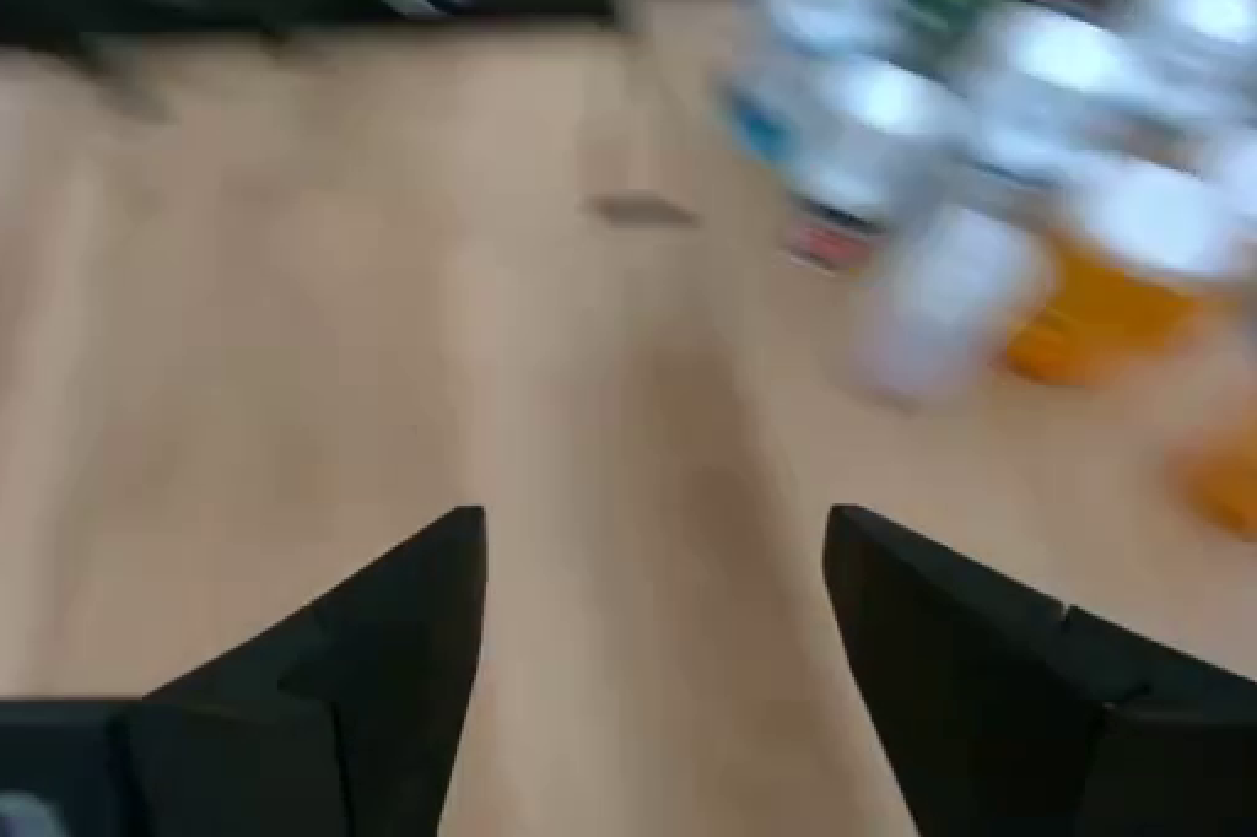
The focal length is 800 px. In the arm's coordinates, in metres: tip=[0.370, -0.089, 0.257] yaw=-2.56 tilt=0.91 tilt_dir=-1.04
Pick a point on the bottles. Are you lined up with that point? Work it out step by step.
Bottles: at (1091, 227)
Going straight down, the gripper lands at: (563, 773)
Offset right in the image ≈ 0.200 m
Offset up in the image ≈ 0.183 m
Image right, in the arm's axes = (cos(yaw), sin(yaw)) = (cos(-2.56), sin(-2.56)) = (-0.836, -0.549)
Image up, in the arm's axes = (-sin(yaw), cos(yaw)) = (0.549, -0.836)
Move = offset right × image right + offset up × image up = 0.200 × (-0.836, -0.549) + 0.183 × (0.549, -0.836) = (-0.067, -0.263) m
Goal = tip + move = (0.370, -0.089) + (-0.067, -0.263) = (0.303, -0.352) m
Length of the move = √((-0.067)² + (-0.263)²) = 0.271 m
Lined up (within 0.02 m)? 0.271 ≥ 0.02, so no
